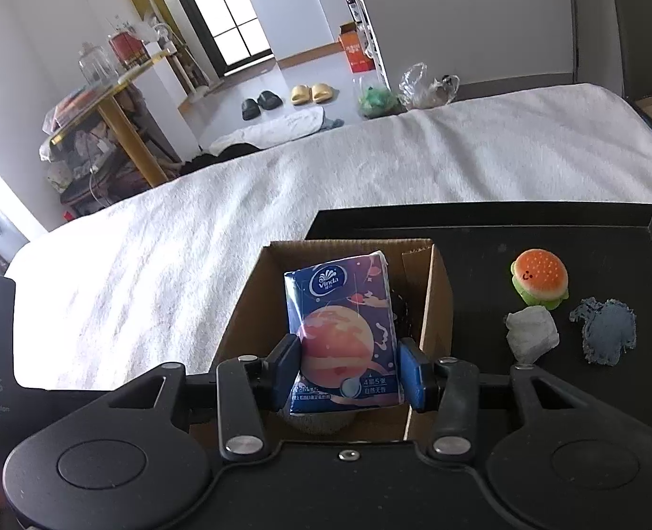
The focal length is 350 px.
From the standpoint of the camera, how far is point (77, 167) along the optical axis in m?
1.291

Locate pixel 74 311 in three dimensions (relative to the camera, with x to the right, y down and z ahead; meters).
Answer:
(-0.513, 0.096, 0.579)

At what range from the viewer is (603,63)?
91.3 centimetres

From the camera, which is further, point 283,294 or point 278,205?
point 278,205

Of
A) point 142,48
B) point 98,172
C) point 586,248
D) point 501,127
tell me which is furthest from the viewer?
point 98,172

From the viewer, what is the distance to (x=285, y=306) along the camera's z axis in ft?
1.080

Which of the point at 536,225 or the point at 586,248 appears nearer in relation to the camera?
the point at 586,248

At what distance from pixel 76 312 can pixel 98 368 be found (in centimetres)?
20.4

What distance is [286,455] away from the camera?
0.185 ft

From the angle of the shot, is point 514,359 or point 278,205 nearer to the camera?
point 514,359

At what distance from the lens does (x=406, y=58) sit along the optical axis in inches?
49.23

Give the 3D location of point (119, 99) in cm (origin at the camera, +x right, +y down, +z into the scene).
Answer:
(-92.9, -71.9, 123.9)

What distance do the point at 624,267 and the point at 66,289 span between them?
975 mm

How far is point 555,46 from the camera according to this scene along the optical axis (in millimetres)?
1086

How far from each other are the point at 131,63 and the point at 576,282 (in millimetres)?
1222

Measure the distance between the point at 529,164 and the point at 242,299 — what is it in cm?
38.8

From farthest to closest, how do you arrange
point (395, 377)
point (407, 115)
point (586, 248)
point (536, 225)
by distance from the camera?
point (407, 115), point (536, 225), point (586, 248), point (395, 377)

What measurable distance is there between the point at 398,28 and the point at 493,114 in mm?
970

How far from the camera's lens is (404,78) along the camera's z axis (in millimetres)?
1262

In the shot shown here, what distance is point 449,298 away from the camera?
0.873 ft

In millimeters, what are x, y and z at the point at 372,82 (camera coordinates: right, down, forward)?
(198, -814, 1414)

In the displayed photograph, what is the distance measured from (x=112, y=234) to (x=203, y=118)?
77.04 inches

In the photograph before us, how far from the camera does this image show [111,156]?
126.9 cm
